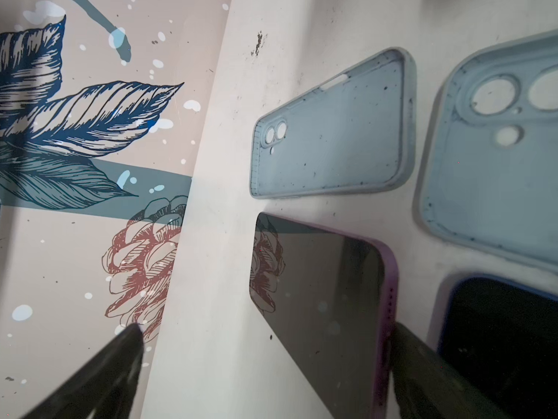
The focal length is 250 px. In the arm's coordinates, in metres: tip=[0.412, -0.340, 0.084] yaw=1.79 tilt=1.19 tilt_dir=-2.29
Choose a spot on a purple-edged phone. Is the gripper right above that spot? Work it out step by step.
Purple-edged phone: at (324, 301)
Where the gripper would land: (359, 323)
Error right in the image ≈ -0.025 m
Error up in the image ≈ 0.010 m
Image right, in the arm's axes = (cos(yaw), sin(yaw)) = (cos(1.79), sin(1.79)) = (-0.217, 0.976)
Image up, in the arm's axes = (-sin(yaw), cos(yaw)) = (-0.976, -0.217)
Move = error right × image right + error up × image up = -0.025 × (-0.217, 0.976) + 0.010 × (-0.976, -0.217) = (-0.004, -0.027) m
Goal = tip + move = (0.412, -0.340) + (-0.004, -0.027) = (0.408, -0.367) m
Distance to move = √((-0.004)² + (-0.027)²) = 0.027 m
Lined up (within 0.02 m)? 0.027 ≥ 0.02, so no
